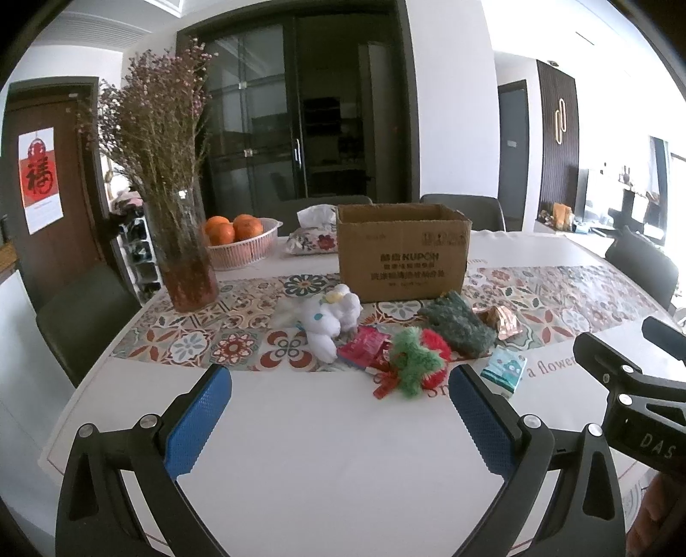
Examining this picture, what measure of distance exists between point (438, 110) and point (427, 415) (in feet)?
5.550

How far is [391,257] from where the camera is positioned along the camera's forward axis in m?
0.434

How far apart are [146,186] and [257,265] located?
36.7cm

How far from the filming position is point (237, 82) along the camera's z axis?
49.31 inches

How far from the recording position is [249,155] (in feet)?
5.045

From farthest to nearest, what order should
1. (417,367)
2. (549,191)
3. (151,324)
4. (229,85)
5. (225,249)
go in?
1. (549,191)
2. (229,85)
3. (225,249)
4. (151,324)
5. (417,367)

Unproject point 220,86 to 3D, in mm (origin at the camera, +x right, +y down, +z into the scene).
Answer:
(-820, -1405, 1255)

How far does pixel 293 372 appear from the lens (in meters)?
0.348

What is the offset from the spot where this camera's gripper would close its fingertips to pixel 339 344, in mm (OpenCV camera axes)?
(-1, 45, 261)

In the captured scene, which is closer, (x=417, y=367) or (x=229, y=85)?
(x=417, y=367)

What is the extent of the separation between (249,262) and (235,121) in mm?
1378

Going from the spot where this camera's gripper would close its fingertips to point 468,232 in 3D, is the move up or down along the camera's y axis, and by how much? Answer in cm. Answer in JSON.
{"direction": "up", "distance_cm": 13.6}

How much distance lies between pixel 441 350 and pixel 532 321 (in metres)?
0.265

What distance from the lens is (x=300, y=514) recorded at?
0.180 metres

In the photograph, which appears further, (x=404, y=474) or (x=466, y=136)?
(x=466, y=136)

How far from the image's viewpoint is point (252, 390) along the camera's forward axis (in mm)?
321

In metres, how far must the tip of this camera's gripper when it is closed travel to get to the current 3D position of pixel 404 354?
0.194

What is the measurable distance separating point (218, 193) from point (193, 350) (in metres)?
1.629

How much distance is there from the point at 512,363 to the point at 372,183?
5.573 feet

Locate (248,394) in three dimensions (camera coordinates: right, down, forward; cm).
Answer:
(-12.1, 13.6, 31.5)

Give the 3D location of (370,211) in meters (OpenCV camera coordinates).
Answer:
(0.065, -0.169, 0.536)

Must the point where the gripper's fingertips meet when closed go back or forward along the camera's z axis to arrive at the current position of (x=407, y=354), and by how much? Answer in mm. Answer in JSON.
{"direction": "forward", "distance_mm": 168}

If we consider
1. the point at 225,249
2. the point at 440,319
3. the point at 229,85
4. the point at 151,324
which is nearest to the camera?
the point at 440,319

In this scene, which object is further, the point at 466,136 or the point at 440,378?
the point at 466,136

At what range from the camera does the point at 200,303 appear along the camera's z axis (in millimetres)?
504

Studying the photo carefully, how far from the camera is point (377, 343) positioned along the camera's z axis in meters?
0.365

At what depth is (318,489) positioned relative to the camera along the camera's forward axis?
0.205m
